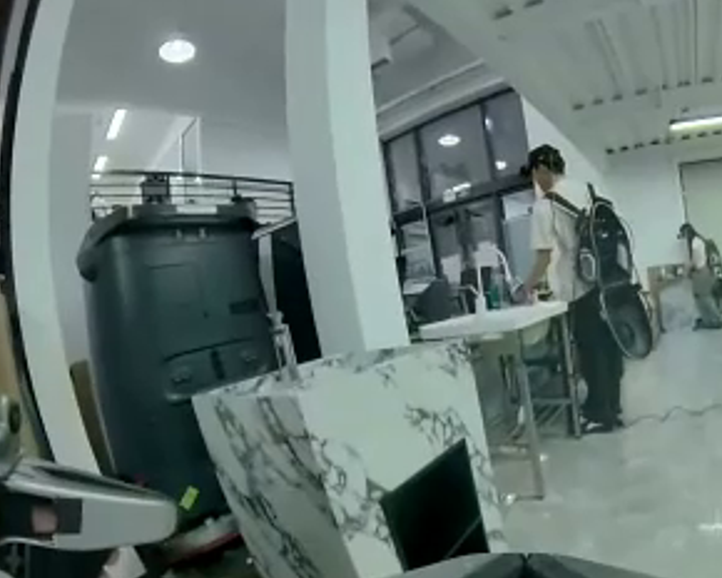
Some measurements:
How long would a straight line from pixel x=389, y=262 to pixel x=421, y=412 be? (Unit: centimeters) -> 72.4cm
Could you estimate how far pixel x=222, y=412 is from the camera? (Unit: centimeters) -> 73.1cm
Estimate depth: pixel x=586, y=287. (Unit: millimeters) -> 1802mm
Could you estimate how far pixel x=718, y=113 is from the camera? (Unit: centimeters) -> 273.6cm
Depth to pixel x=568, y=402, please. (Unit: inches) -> 70.1in
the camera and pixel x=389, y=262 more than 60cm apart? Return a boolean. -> True
